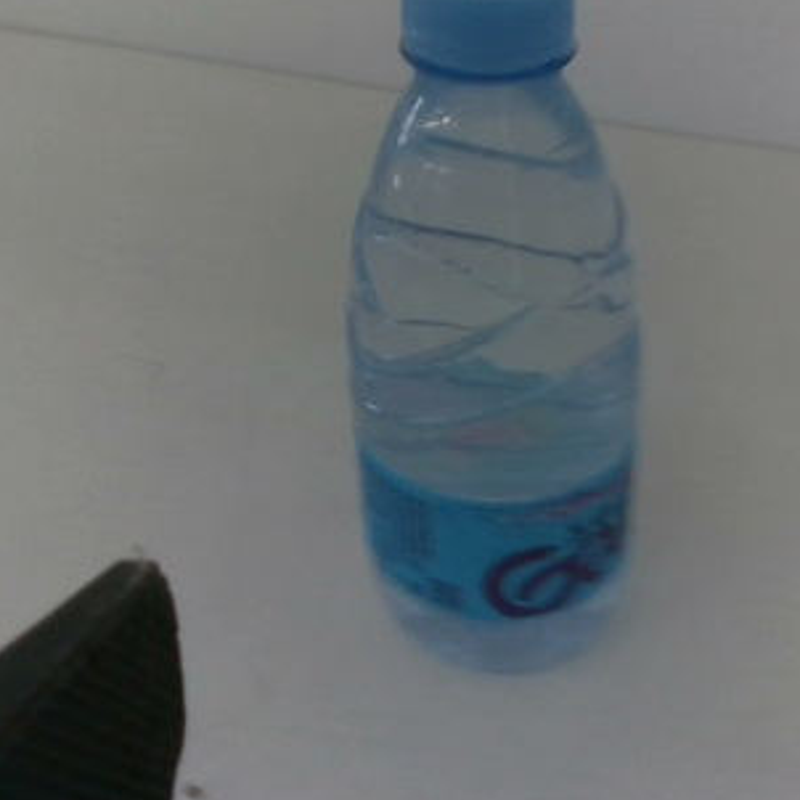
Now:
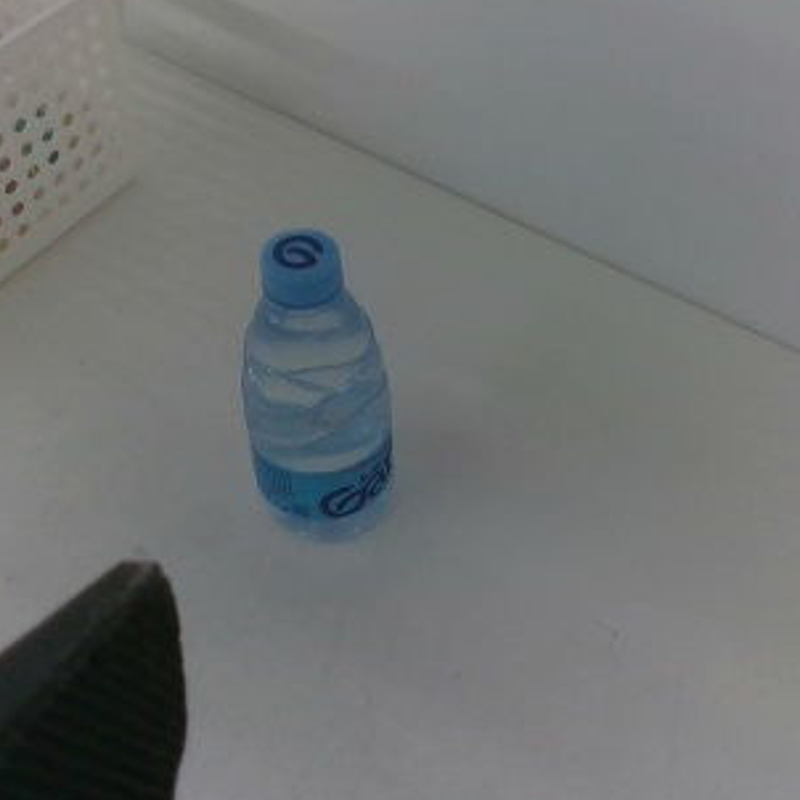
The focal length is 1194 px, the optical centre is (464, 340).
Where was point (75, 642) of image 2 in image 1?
on the gripper
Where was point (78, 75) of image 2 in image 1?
out of view
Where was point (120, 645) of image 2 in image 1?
on the gripper
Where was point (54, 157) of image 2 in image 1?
out of view
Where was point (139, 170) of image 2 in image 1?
out of view
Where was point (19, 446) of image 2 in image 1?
out of view
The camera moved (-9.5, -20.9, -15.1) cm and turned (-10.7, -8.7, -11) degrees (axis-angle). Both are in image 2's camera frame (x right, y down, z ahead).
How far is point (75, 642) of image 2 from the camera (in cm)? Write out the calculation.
In image 1: it moves with the camera, so can't triangulate
Estimated depth ≈ 9.7 cm
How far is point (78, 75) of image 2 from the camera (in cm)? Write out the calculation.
In image 1: out of view, so can't triangulate
Estimated depth ≈ 64.3 cm
